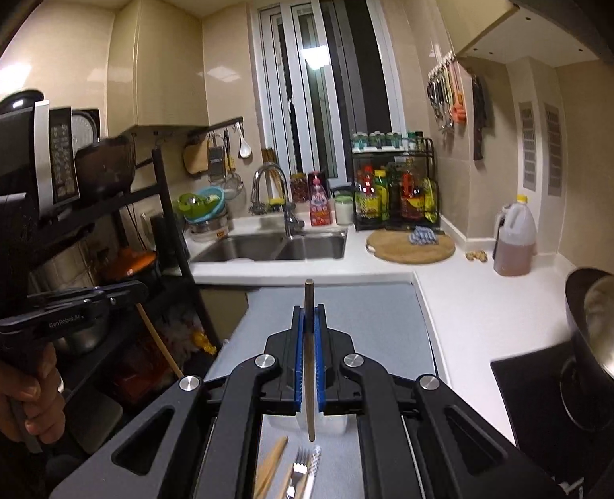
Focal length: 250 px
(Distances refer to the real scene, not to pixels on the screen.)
How far is it from the spot at pixel [342, 76] over to the spot at pixel [214, 71]? Round it.
Answer:
29 inches
The spot at pixel [447, 175] is how far from the spot at pixel [331, 289]? Round it.
Answer:
27 inches
Determine whether the spot at pixel [447, 175] is positioned at a distance of less than 16 inches from the camera. (Y/N)
Answer:
N
How far does the camera sit from the spot at pixel [201, 341]? Round it.
Answer:
37 inches
For my depth test, please say which of the spot at pixel [331, 289] and the spot at pixel [340, 85] is the farther object.
Answer:
The spot at pixel [340, 85]
Could you estimate how much farther the spot at pixel [342, 76] is from the camera than the spot at pixel [472, 305]? Round it.
Answer:
23 inches
